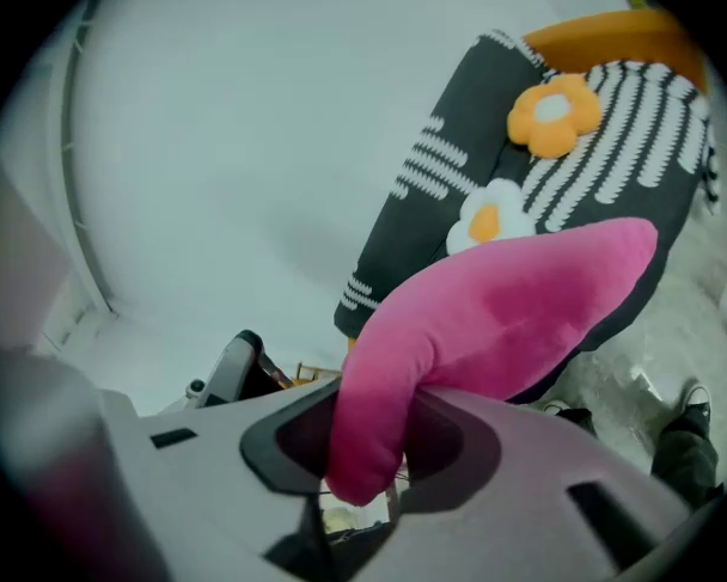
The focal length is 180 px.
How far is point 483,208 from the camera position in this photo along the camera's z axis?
45.3 cm

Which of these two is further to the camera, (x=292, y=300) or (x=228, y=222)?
(x=292, y=300)

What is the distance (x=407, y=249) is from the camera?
72.5 centimetres

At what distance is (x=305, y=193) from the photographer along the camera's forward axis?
0.646 metres

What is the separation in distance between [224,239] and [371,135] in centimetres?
78.4

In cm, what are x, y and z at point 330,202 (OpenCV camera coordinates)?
(-13.4, -35.5, 67.8)

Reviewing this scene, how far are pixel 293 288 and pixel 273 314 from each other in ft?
0.879

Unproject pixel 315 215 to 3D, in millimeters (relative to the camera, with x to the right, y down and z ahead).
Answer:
(-203, -313, 709)

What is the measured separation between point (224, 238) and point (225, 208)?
0.151m

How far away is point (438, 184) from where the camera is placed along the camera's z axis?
0.557 metres

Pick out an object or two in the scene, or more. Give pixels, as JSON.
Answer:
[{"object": "pink pillow", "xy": [490, 325]}]

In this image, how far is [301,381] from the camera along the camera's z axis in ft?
3.512

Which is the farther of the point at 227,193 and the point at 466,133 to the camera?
the point at 227,193

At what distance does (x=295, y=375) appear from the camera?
4.320 feet

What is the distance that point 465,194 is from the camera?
0.552m

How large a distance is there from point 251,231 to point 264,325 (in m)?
0.648

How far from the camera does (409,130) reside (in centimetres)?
50.7
